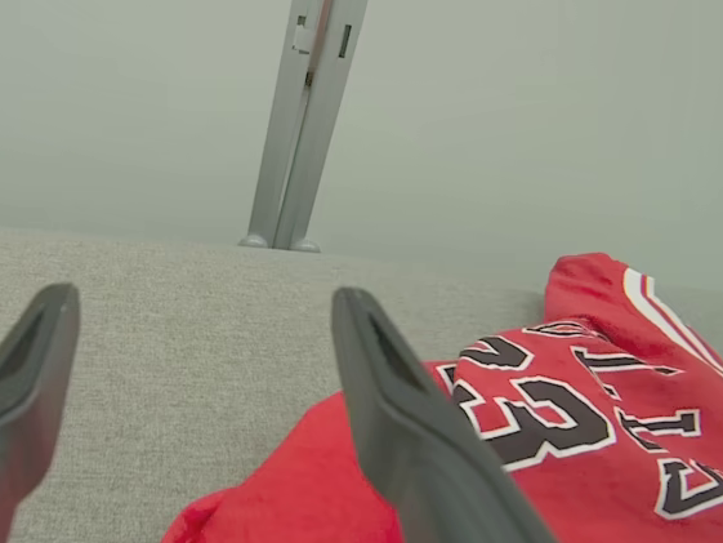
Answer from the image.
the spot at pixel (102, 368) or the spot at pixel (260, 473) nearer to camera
spot at pixel (260, 473)
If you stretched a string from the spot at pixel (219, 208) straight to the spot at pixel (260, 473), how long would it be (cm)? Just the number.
56
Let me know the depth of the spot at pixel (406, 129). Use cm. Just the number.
78
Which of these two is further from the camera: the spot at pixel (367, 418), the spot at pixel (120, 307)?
spot at pixel (120, 307)
